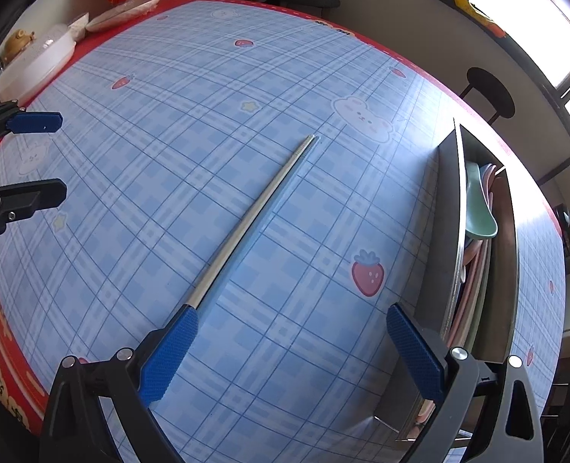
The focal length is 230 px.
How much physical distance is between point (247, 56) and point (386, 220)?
0.783 ft

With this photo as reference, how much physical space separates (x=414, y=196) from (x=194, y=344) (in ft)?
0.65

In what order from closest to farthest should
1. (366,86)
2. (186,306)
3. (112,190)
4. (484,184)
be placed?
(186,306) < (112,190) < (484,184) < (366,86)

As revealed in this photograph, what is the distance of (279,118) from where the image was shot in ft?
0.60

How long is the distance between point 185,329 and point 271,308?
0.05m

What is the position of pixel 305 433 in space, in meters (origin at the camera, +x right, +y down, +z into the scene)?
(0.012, 0.124, 0.103)

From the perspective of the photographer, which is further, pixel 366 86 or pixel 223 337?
pixel 366 86

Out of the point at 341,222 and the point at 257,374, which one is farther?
the point at 341,222

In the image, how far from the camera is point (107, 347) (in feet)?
0.34

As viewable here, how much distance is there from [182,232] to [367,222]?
4.95 inches

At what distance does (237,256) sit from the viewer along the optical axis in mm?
136

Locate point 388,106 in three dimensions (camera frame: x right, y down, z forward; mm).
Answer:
(117, -144, 219)

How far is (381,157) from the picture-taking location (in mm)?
185

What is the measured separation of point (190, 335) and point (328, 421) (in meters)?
0.10

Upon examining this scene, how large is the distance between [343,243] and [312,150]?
0.08 metres

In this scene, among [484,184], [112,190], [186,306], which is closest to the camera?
[186,306]

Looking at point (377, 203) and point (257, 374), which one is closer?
point (257, 374)

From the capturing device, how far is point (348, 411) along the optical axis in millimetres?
111

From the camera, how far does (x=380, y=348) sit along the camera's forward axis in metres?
0.13

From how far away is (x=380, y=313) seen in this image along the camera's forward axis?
0.14m

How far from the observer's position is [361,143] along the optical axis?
18.7cm

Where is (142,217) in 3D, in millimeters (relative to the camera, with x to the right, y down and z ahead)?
(-96, -10, 137)

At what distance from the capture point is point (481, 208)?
5.66 inches
